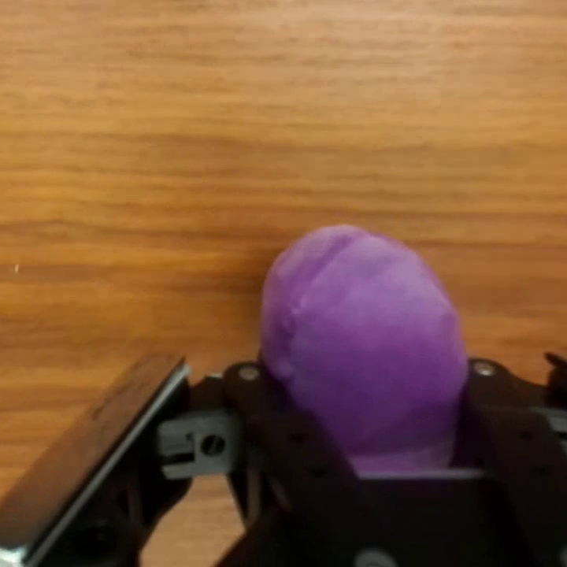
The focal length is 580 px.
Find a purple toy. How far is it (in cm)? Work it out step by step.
Position in the image: (363, 353)
Edges: (291, 246), (452, 446)
Size in pixels = sqrt((452 - 291)**2 + (446 - 246)**2) = 257 px
True size ~ 5.7 cm
Distance from the camera = focal length * true size / size in pixels = 580 * 5.7 / 257 = 12.9 cm
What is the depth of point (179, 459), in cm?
12.3
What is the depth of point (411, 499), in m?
0.089
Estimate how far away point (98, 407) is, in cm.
11.5
